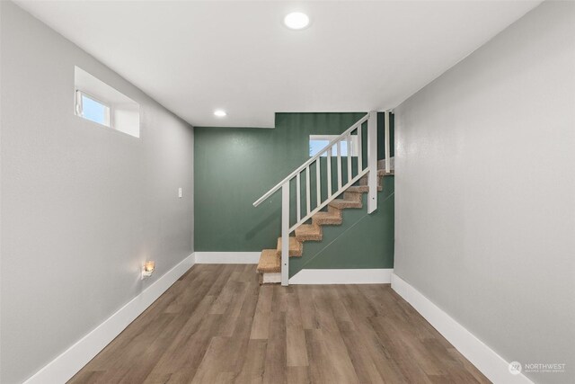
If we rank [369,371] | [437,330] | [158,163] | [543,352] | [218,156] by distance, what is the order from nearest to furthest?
[543,352] < [369,371] < [437,330] < [158,163] < [218,156]

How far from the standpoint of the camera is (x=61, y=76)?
176 centimetres

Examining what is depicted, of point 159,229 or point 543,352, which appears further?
point 159,229

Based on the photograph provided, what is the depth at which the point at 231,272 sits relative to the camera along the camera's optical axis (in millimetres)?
4039

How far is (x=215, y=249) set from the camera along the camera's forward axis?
4484mm

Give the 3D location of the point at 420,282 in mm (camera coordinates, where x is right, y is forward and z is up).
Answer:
(1300, 2785, -890)

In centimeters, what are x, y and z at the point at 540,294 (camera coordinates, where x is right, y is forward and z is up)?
(132, 148, -53)

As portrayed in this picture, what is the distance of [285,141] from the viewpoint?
445cm

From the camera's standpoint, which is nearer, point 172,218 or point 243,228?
point 172,218

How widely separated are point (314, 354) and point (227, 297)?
1.37 metres

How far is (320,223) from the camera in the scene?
3.56 meters

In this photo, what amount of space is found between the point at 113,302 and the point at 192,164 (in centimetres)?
252

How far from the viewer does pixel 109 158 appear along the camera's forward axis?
2260 millimetres

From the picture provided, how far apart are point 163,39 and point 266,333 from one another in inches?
89.6

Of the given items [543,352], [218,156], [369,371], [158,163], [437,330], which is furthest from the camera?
[218,156]

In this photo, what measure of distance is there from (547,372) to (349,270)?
2.24 meters

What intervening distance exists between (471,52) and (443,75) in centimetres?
37

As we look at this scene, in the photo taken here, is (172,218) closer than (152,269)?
No

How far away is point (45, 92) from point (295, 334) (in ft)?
7.76

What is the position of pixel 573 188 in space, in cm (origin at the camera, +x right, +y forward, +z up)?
(133, 132, 2)

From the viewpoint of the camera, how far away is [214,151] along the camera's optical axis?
14.6 feet

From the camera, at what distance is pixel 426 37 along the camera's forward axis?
1.80 metres

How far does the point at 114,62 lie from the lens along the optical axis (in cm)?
214
